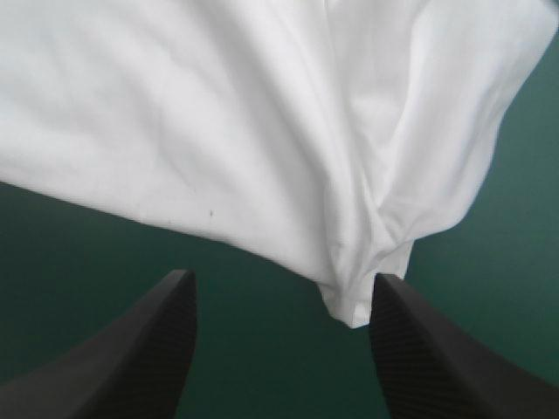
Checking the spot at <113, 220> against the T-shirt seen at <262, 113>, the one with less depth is the T-shirt seen at <262, 113>.
